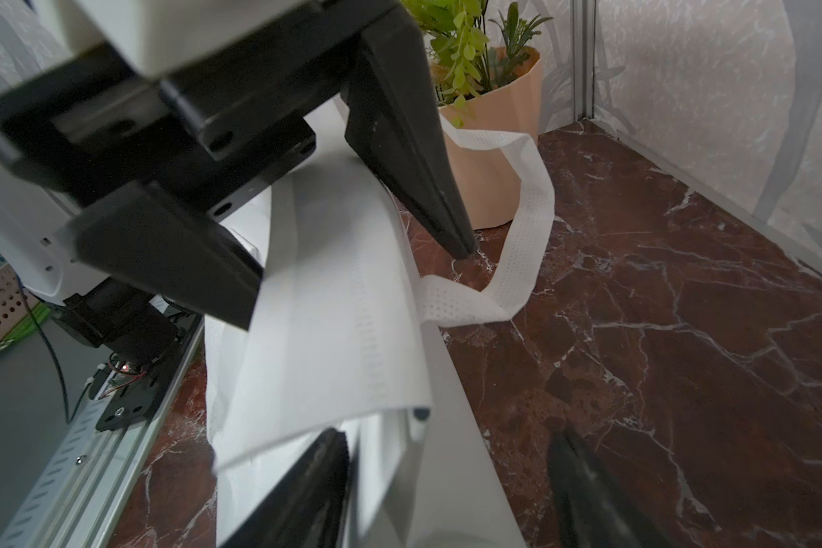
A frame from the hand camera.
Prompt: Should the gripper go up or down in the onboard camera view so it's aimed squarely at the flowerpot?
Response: up

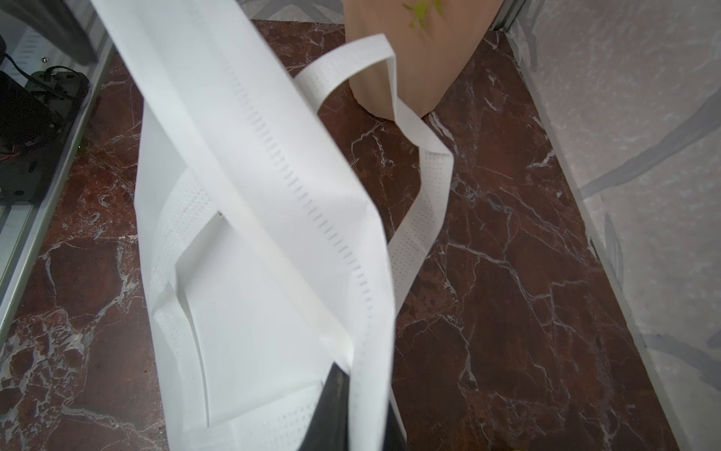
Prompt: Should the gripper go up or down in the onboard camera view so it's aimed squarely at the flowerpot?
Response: up

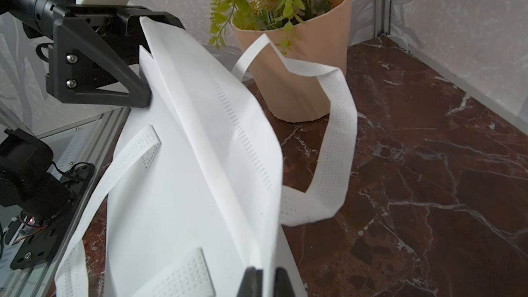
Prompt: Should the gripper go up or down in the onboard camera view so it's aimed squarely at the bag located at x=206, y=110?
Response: up

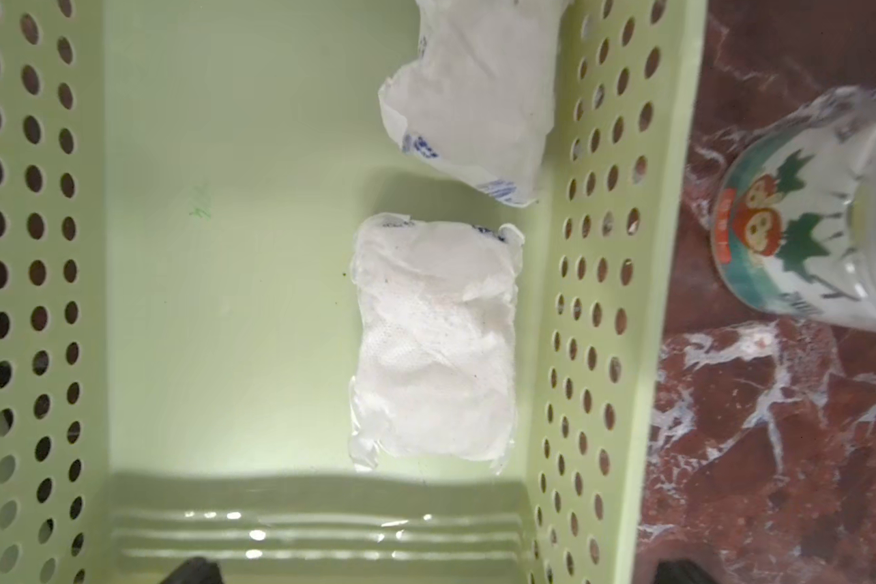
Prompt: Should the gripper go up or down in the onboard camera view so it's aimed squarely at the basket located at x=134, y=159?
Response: up

